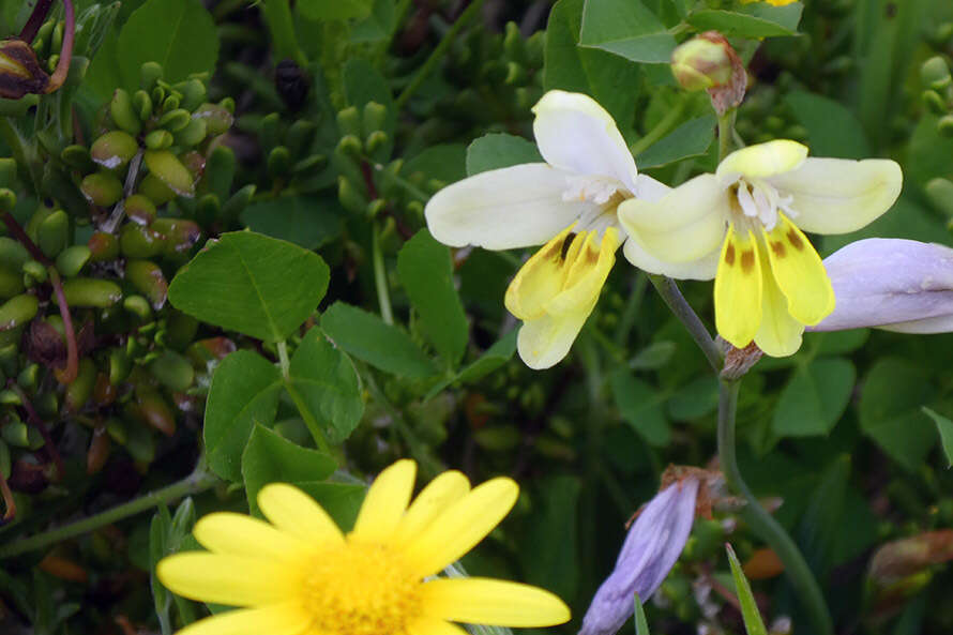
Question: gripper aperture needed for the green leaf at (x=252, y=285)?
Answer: 0.011m

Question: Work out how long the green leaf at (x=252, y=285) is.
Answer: 0.017m

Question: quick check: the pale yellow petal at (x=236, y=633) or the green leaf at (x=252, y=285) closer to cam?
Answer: the pale yellow petal

